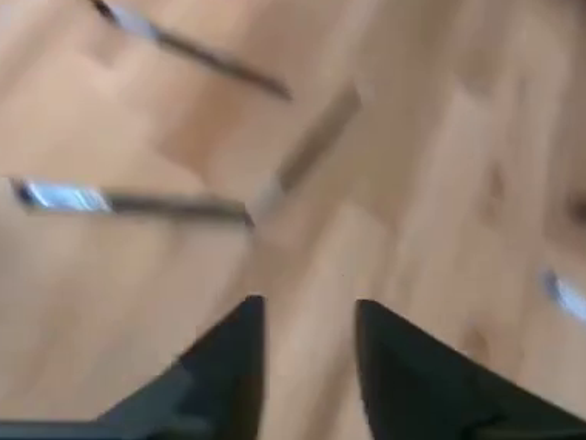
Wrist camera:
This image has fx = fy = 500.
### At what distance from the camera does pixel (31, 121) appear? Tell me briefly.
Around 294 millimetres.

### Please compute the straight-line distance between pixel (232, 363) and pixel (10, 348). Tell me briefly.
Roughly 218 millimetres in a straight line.

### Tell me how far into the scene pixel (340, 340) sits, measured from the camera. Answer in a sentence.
The camera is 282 millimetres from pixel (340, 340).

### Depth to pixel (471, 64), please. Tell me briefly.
404 millimetres.

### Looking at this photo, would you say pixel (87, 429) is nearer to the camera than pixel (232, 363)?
Yes

